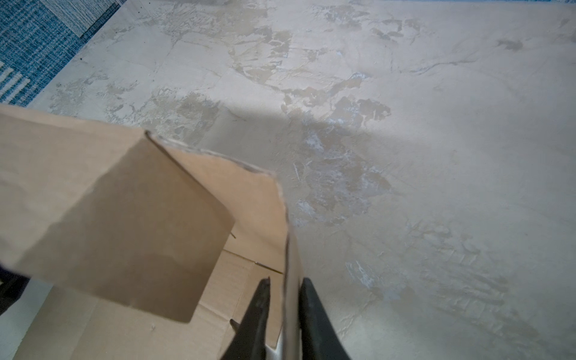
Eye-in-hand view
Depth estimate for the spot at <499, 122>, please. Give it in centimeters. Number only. 19.6
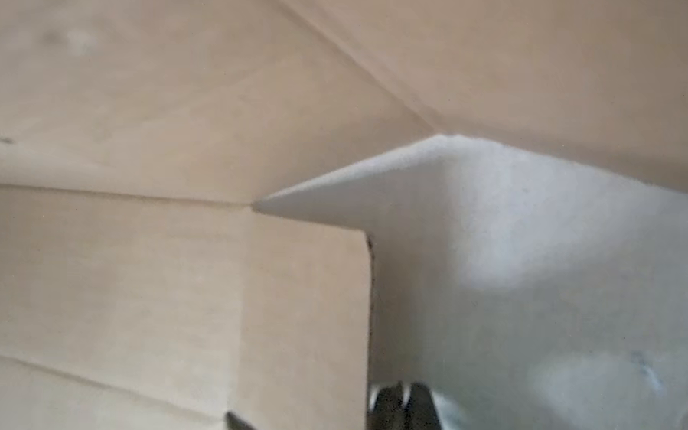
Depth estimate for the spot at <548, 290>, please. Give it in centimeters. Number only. 9.9
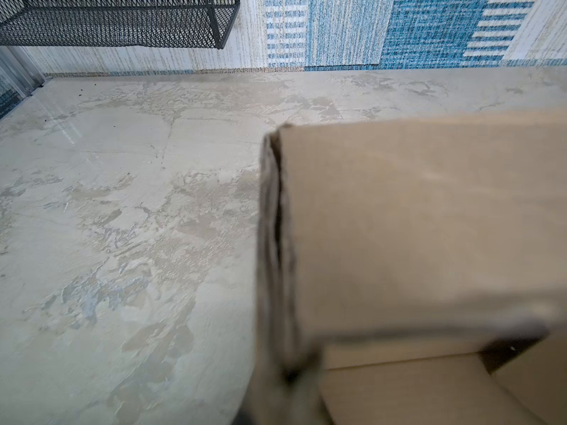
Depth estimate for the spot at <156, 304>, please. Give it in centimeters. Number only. 18.3
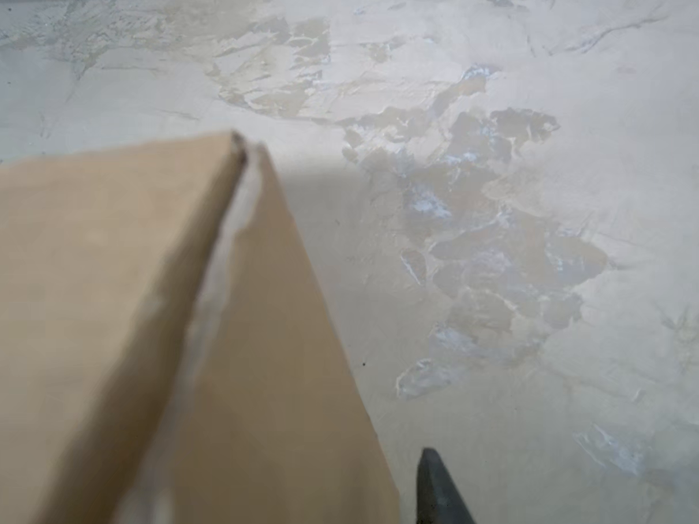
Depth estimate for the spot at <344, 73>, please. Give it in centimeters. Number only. 27.7
